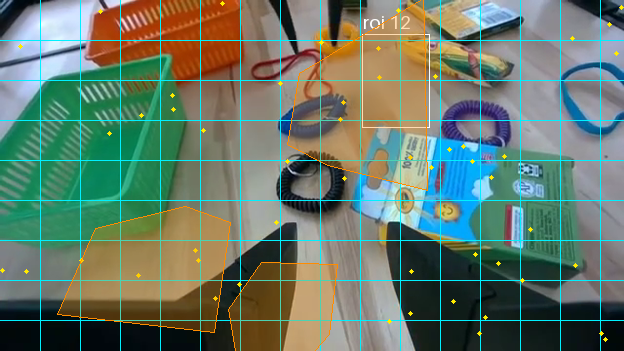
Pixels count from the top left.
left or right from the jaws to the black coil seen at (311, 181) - Left.
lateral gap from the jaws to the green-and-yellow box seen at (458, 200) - Right 0.07 m.
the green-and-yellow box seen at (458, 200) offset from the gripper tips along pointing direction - 0.06 m.
